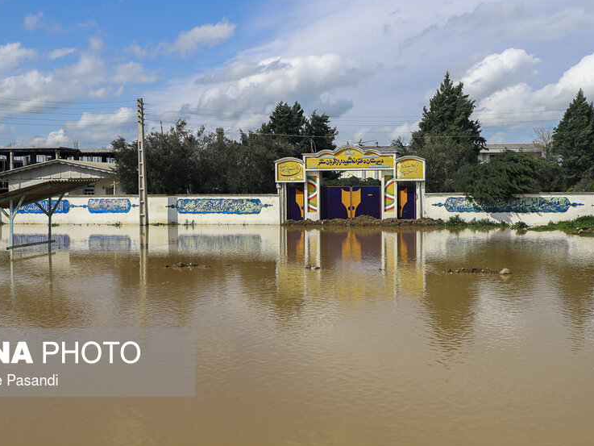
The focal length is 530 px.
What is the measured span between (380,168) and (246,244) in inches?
479

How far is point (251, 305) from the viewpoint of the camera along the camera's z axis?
10930 millimetres

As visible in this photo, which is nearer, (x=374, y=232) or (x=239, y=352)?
(x=239, y=352)

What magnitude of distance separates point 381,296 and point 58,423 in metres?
7.33

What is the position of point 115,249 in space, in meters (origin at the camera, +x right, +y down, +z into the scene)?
(-7.24, 1.05, 21.45)

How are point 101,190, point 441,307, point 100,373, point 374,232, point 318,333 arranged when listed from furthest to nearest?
point 101,190 > point 374,232 > point 441,307 > point 318,333 > point 100,373

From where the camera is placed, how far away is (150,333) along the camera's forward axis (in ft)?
29.3

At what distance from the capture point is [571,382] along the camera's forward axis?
6.52 metres

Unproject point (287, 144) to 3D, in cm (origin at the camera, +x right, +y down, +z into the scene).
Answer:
(-84, -698, 4689)

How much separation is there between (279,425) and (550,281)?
10.0 m

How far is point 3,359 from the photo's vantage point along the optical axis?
7937 mm

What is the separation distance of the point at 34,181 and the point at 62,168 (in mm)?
2934

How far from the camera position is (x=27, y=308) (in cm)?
1096

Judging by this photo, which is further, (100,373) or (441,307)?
(441,307)

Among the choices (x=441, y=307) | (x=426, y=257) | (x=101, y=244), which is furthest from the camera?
(x=101, y=244)

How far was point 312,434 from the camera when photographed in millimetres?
5423

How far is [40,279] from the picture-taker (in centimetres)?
1446

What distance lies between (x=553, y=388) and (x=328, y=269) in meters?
9.53

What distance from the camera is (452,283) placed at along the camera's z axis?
13.0m

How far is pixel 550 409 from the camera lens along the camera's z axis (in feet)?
19.1

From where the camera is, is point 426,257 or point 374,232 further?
point 374,232

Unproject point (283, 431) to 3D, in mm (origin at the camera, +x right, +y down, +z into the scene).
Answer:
(-137, 2144, 5497)

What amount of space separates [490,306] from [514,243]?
12372 mm
